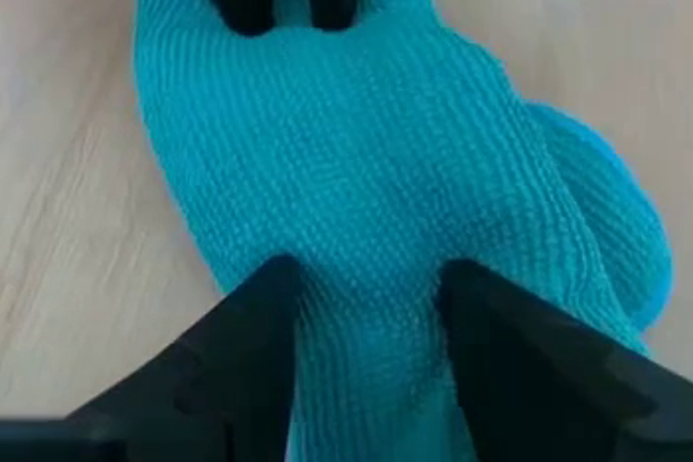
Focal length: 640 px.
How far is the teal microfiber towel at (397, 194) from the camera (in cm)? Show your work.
Physical span: about 7.4 cm
Edge pixels: (212, 269), (577, 123)
Apparent span = sqrt((577 - 212)^2 + (269 - 123)^2) = 393 px
Depth = focal length * physical span / apparent span = 640 * 7.4 / 393 = 12.1 cm
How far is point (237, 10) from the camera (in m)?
0.13
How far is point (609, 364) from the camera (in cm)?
6.7
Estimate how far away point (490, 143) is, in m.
0.11
